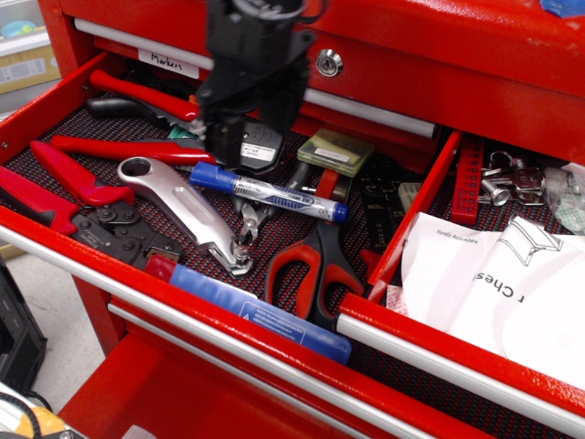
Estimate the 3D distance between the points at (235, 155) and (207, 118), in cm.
3.8
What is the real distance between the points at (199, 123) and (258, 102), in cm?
4.7
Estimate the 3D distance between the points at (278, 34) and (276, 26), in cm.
0.7
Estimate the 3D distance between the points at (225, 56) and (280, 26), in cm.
4.4
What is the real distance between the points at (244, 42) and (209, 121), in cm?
4.8
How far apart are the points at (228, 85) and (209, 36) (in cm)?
3.6
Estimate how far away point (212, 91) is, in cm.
31.0
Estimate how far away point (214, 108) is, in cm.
31.9
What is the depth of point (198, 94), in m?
0.306
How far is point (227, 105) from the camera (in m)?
0.321
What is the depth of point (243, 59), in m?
0.320
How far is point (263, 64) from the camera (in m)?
0.313
